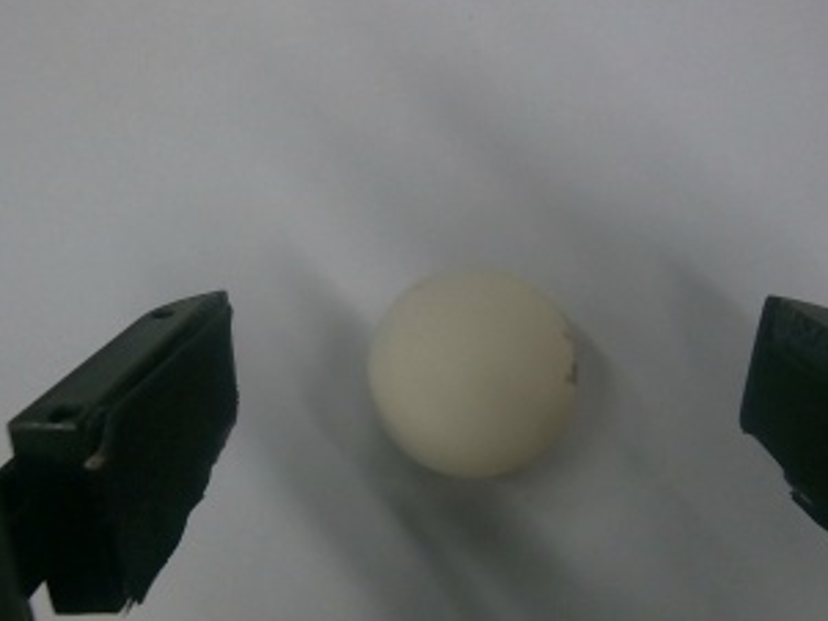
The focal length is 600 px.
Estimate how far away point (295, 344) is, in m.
0.140
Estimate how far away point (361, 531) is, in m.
0.131
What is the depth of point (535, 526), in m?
0.131
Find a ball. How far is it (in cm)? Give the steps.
Location: (474, 372)
Edge pixels: (369, 372), (579, 372)
Apparent span = 579 - 369 = 210 px
Actual span ≈ 3.9 cm
Distance from the camera = focal length · actual span / apparent span = 600 · 3.9 / 210 = 11.1 cm
